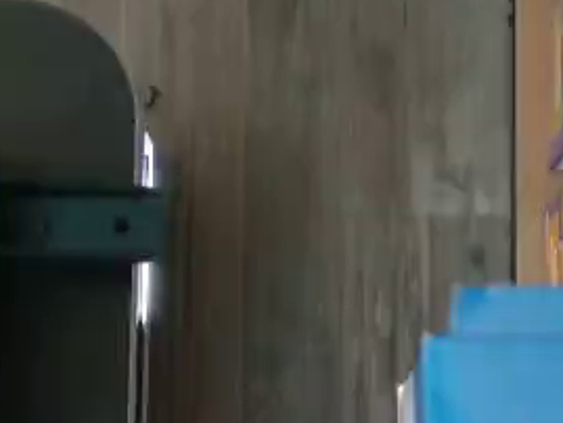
sensor-to-spot at x=356, y=388 distance (cm) = 104.1
camera-to-spot at x=394, y=369 distance (cm) = 104.3
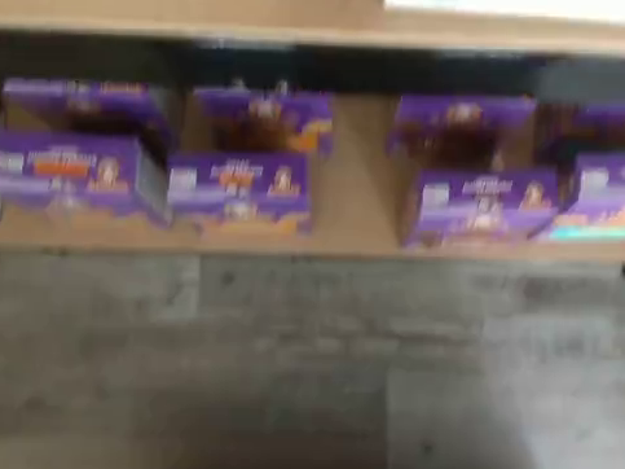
sensor-to-spot at x=286, y=294 distance (cm) = 101.6
camera-to-spot at x=137, y=332 distance (cm) = 101.4
